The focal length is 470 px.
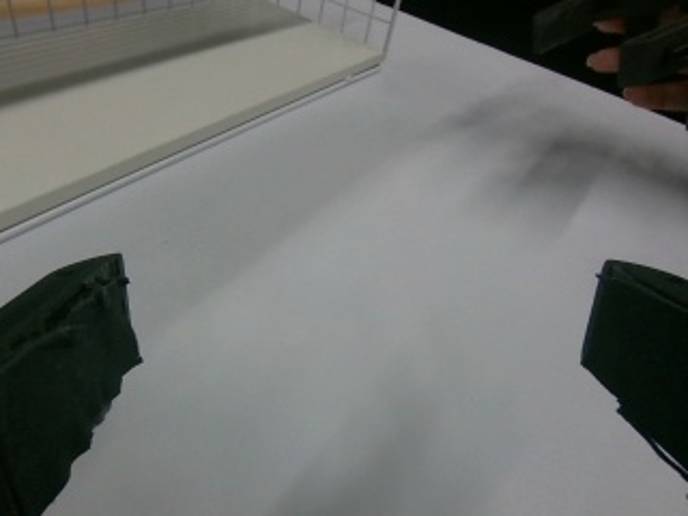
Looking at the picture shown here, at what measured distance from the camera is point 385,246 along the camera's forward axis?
24.4 centimetres

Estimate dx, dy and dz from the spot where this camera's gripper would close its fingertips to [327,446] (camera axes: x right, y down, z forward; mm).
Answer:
(-8, 58, 48)

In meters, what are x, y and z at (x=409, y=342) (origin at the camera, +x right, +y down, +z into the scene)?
(0.028, 0.036, 0.202)

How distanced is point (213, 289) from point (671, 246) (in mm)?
274

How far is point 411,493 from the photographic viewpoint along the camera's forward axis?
156 mm

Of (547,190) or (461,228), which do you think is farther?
(547,190)

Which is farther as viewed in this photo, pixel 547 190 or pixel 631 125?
pixel 631 125

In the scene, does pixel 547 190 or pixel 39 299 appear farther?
pixel 547 190

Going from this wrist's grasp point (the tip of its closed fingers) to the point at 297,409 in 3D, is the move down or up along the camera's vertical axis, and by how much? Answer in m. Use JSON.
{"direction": "down", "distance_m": 0.048}

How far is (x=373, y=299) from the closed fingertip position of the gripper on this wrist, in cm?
10.2

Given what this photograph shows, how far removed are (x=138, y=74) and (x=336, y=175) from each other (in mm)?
147

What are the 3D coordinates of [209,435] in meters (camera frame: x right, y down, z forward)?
(-0.046, 0.060, 0.155)

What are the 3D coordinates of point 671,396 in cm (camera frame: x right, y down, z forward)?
(4.8, 2.1, 7.2)

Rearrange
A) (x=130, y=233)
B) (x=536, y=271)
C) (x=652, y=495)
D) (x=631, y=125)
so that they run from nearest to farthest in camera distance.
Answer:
(x=652, y=495), (x=130, y=233), (x=536, y=271), (x=631, y=125)

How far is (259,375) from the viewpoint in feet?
0.576

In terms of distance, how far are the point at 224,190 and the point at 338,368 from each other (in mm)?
121

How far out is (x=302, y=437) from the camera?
6.37 inches

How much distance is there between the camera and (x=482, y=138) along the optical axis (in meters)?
0.353

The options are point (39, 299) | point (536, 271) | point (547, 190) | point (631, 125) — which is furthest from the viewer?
point (631, 125)

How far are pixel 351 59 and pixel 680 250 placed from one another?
267mm

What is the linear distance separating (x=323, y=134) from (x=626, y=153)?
245 millimetres

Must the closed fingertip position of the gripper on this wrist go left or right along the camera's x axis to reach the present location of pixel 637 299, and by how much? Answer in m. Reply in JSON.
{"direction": "right", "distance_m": 0.044}

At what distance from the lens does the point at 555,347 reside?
217 mm

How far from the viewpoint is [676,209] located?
330mm

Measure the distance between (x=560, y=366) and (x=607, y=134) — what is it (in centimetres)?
27.3

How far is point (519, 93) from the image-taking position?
43.1 cm

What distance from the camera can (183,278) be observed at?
20.1 centimetres
